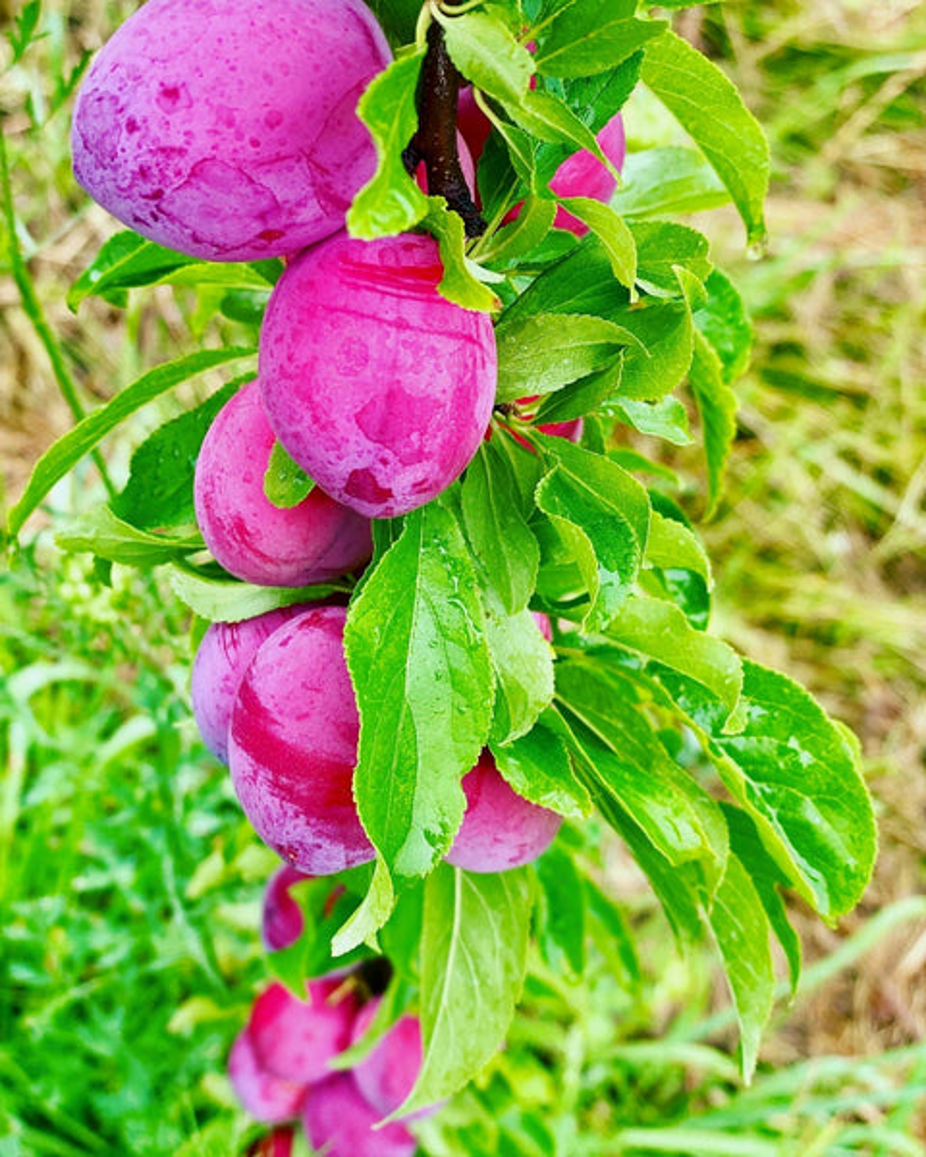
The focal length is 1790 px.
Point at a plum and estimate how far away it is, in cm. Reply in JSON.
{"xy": [375, 373], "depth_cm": 31.1}
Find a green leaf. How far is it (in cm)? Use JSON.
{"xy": [419, 689], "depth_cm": 33.8}
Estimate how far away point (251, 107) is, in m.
0.299
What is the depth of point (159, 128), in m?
0.300
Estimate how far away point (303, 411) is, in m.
0.316
